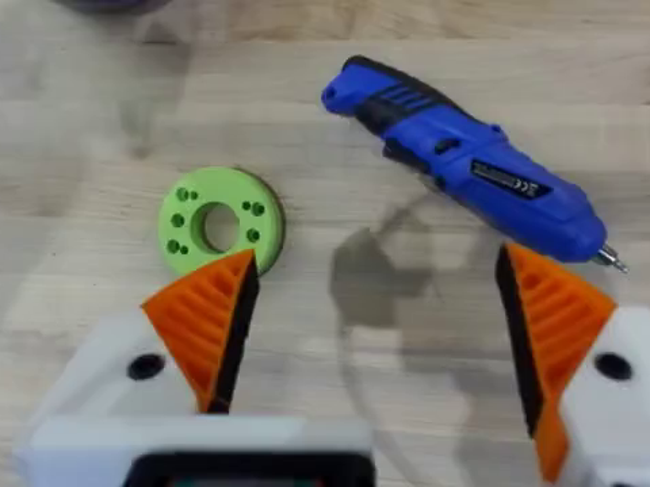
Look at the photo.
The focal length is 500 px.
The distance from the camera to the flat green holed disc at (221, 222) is 38 centimeters.
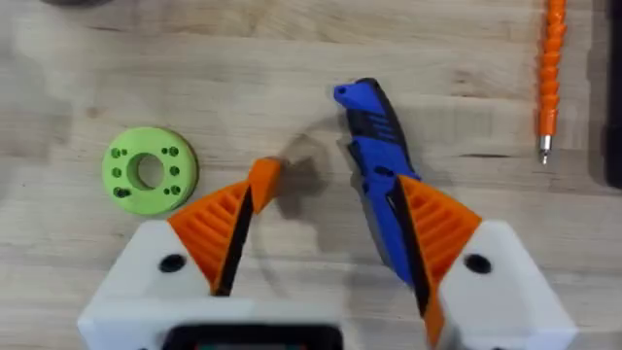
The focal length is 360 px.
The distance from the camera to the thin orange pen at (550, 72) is 35 centimeters.
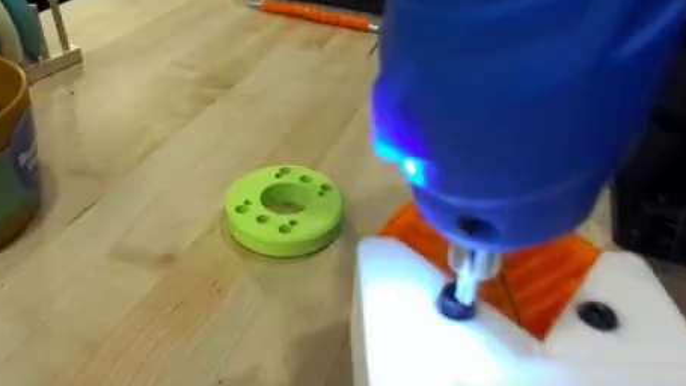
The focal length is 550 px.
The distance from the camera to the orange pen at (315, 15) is 74 centimeters.
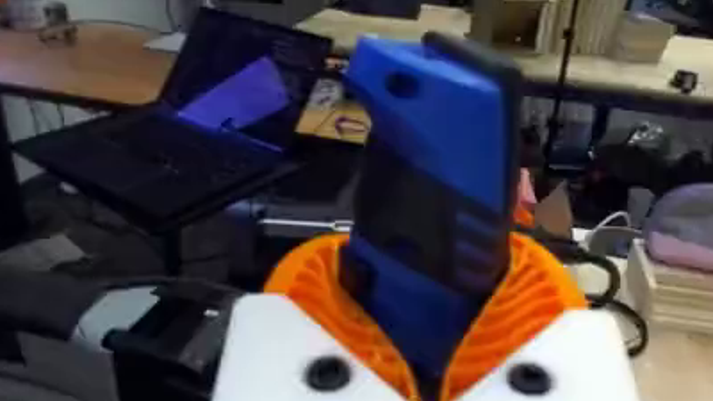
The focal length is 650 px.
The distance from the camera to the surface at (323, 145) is 132 centimeters.
